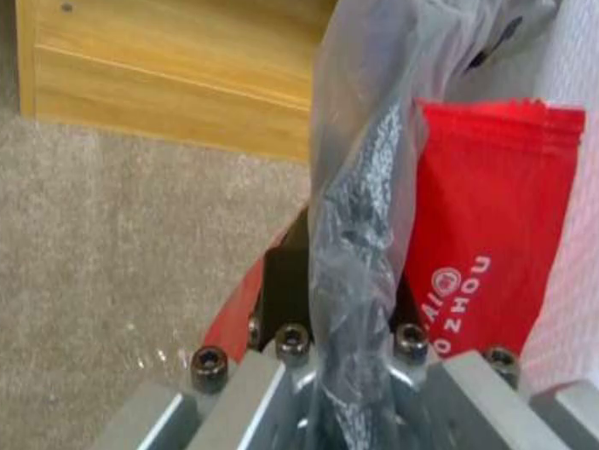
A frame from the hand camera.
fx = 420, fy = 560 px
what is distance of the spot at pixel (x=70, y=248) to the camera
Approximately 19.1 inches.
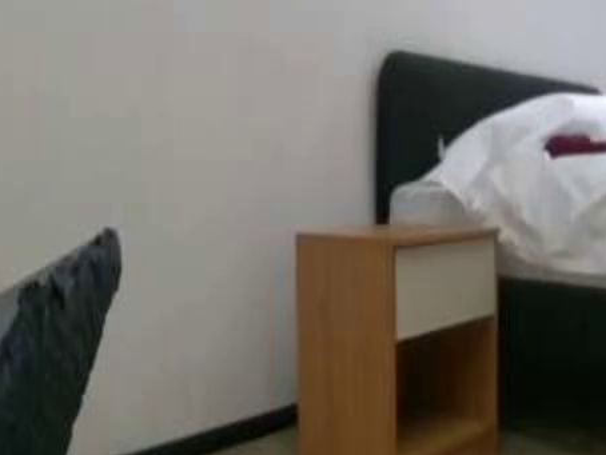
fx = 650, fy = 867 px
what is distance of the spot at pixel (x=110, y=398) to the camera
Approximately 60.9 inches.
